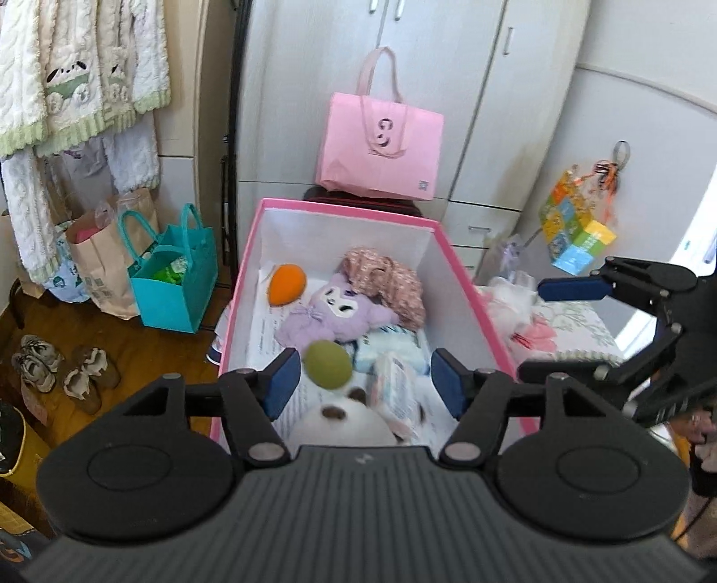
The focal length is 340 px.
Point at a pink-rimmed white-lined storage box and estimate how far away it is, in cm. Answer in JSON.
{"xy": [312, 235], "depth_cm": 38.1}
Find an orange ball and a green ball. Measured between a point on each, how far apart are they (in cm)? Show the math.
Orange ball: at (287, 284), depth ≈ 36.5 cm
Green ball: at (327, 363), depth ≈ 28.3 cm
Offset across the image ≈ 8.5 cm
Depth offset = 36.5 - 28.3 = 8.2 cm
Straight-line distance = √(offset across the image² + depth offset²) = √(8.5² + 8.2²) = 11.8 cm
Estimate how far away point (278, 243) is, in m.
0.381
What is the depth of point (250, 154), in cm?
91.1
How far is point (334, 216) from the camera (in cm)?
37.0
